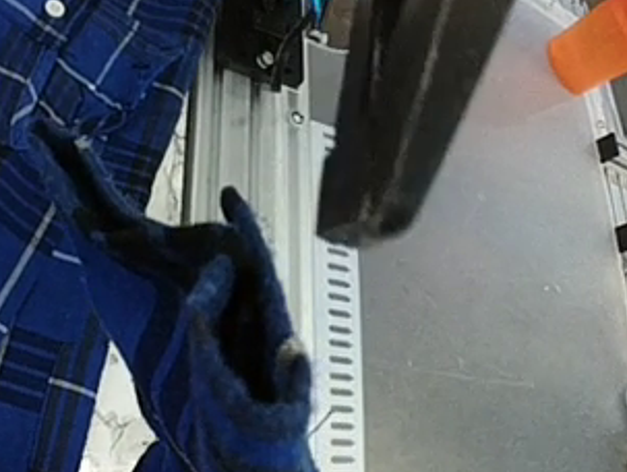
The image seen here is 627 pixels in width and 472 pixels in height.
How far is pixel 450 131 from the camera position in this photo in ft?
0.204

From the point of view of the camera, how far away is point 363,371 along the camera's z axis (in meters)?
0.452

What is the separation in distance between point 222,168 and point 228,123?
3.4 centimetres

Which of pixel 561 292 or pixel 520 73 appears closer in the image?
pixel 561 292

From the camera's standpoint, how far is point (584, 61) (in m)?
0.727

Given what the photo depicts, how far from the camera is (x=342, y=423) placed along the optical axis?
430 mm

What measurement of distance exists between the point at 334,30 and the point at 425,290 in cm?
21.6

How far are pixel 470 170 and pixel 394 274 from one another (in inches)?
5.79

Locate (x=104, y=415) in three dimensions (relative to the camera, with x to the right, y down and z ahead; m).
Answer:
(-0.106, 0.093, 0.340)

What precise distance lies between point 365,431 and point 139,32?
0.291 m

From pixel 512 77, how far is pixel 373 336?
35.8 centimetres

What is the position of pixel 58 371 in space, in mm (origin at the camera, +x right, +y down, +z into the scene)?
(-122, 67, 319)

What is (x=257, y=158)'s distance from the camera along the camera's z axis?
1.495 feet

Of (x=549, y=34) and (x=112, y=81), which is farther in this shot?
(x=549, y=34)

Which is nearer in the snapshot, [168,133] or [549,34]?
[168,133]

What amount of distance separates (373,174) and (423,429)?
0.436 meters

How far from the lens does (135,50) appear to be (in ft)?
1.333

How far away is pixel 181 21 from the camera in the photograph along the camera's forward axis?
431 millimetres

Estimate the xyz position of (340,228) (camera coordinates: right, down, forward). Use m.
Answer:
(0.003, -0.001, 0.068)

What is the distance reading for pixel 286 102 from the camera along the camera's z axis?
0.485 m

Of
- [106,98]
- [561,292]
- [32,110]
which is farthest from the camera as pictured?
[561,292]

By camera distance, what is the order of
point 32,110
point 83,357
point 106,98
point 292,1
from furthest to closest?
1. point 292,1
2. point 106,98
3. point 32,110
4. point 83,357

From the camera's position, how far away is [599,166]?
2.420 ft
